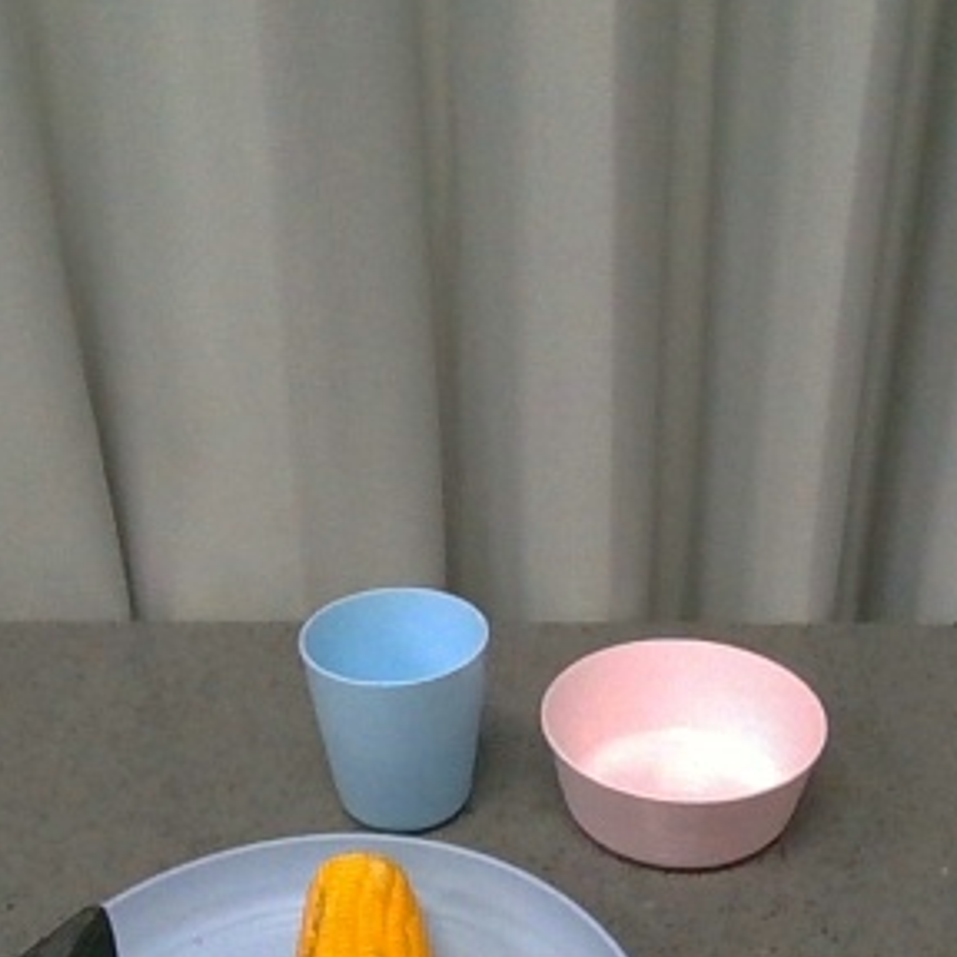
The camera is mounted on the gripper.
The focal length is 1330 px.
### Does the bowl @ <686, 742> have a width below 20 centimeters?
Yes

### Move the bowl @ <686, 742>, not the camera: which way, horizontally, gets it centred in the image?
Left

